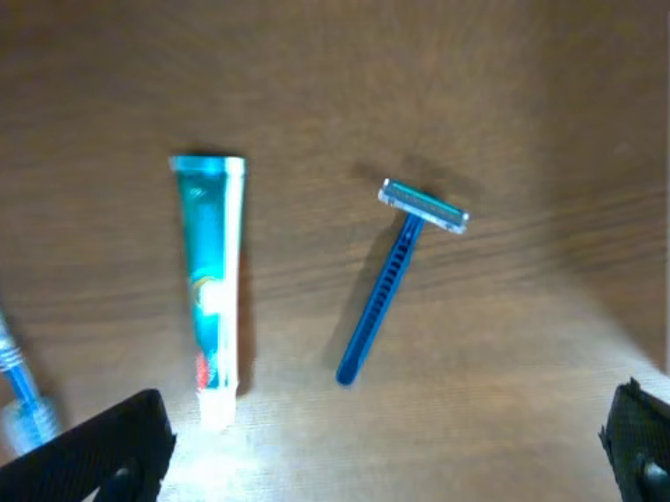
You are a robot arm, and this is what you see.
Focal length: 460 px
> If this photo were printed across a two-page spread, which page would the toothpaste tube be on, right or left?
left
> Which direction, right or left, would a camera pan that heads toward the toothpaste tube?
left
